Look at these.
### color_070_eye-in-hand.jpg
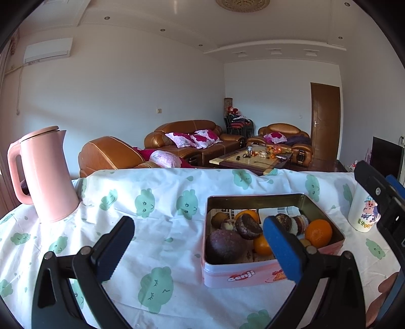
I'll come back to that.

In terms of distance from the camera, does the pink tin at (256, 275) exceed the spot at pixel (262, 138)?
no
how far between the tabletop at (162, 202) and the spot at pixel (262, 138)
3.5 meters
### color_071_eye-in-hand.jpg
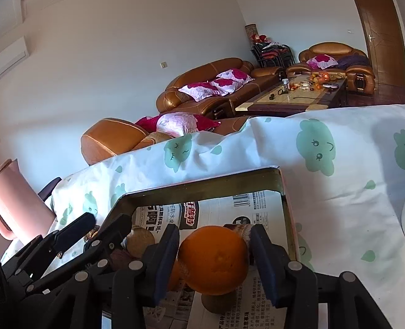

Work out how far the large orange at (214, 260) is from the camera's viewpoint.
0.1 meters
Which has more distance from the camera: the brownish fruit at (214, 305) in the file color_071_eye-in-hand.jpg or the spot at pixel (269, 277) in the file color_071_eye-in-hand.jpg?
the brownish fruit at (214, 305) in the file color_071_eye-in-hand.jpg
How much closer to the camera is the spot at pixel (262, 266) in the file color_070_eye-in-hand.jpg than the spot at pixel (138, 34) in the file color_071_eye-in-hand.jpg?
2.1 meters
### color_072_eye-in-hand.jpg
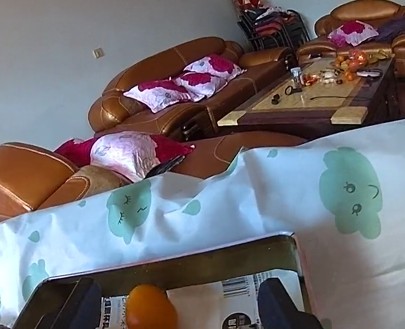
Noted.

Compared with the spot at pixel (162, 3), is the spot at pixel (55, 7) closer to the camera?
yes
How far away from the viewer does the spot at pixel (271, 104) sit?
1.7 meters
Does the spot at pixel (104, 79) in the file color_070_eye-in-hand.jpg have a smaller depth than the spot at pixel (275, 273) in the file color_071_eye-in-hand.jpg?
no
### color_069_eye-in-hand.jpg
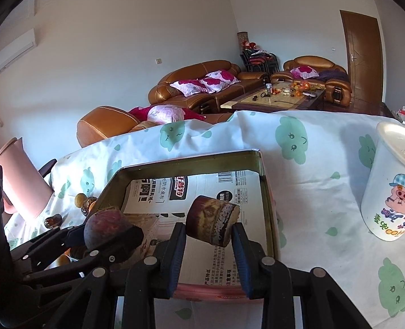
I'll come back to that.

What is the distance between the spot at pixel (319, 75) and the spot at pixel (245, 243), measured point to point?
3.6 meters
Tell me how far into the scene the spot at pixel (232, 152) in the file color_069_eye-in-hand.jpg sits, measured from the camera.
0.2 meters
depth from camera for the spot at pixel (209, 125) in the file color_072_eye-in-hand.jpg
2.3 meters
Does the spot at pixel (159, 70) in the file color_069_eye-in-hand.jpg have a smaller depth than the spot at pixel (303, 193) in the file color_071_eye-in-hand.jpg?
no
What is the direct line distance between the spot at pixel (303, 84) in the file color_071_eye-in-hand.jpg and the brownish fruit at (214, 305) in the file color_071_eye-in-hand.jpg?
2.0 meters
